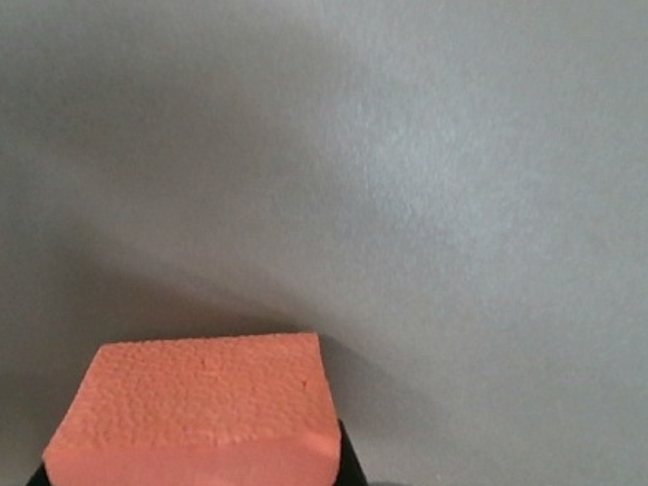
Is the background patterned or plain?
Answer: Plain
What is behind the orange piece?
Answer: A plain grey surface is behind the orange piece.
If I'm looking through this camera, how far away is the point near (x=194, y=438)? Answer in a sentence.
Answer: From where the picture was taken, the point near (x=194, y=438) is about 12.6 centimeters away.
From the camera, how far is the spot at pixel (x=347, y=398)? Answer in a sentence.
Answer: From the lens, the spot at pixel (x=347, y=398) is about 18.7 centimeters away.
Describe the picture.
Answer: A textured orange-pink piece with dark edges, possibly a gripper fingertip, juts in from the bottom left against a plain grey, softly lit surface.
